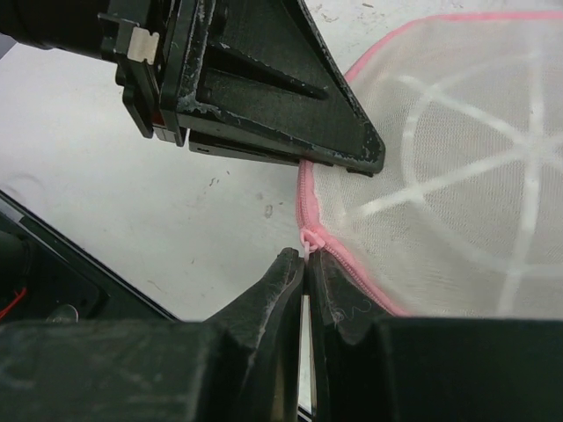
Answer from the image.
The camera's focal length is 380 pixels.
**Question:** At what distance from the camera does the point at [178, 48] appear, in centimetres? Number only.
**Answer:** 11.9

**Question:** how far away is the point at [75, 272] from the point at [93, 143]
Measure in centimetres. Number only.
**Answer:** 13.9

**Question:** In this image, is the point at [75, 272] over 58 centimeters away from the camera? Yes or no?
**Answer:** No

